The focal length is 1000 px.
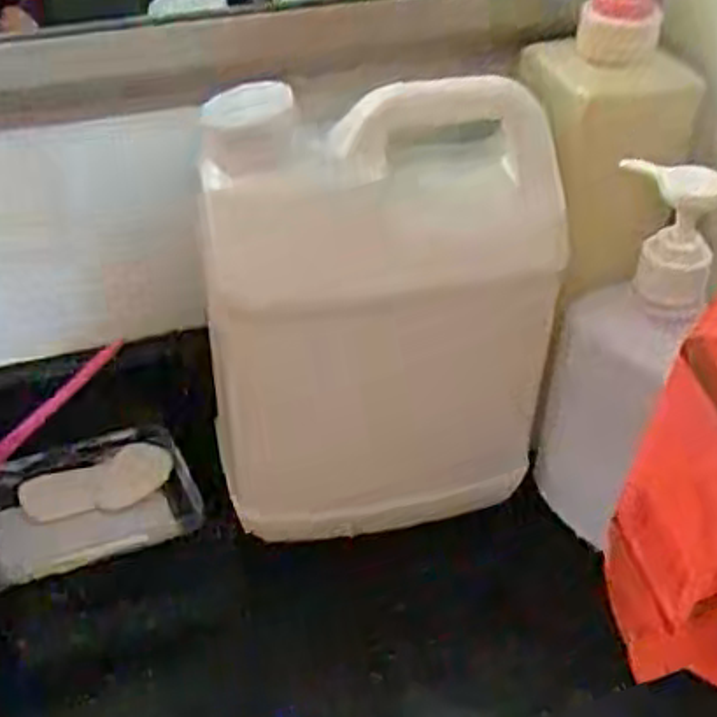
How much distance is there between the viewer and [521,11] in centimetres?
47.2

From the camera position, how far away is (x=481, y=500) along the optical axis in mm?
512

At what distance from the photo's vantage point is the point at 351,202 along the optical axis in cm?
41.0

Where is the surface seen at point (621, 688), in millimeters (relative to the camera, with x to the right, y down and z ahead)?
(141, 177, 527)

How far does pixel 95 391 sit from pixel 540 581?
0.259 metres

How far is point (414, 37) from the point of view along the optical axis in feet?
1.513

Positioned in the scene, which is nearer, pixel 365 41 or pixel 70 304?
pixel 365 41

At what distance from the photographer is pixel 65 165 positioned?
48.2 cm

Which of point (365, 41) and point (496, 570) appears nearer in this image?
point (365, 41)

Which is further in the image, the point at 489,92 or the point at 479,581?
the point at 479,581

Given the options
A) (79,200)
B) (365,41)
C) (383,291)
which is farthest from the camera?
(79,200)

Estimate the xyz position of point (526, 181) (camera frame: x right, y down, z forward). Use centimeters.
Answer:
(7.2, -7.6, 43.3)

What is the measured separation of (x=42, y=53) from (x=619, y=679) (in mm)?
418

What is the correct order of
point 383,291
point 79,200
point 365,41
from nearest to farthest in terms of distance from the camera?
point 383,291
point 365,41
point 79,200

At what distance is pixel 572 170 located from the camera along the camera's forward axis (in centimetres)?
46.7

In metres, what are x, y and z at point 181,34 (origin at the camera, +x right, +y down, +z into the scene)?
(-0.075, -0.138, 0.433)

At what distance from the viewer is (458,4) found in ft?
1.509

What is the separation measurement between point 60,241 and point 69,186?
34 mm

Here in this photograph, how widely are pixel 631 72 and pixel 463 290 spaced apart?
12.4 cm

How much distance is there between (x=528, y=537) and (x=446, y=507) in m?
0.059

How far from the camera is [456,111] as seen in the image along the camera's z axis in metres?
0.426

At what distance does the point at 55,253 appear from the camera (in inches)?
20.43

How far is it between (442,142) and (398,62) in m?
0.062
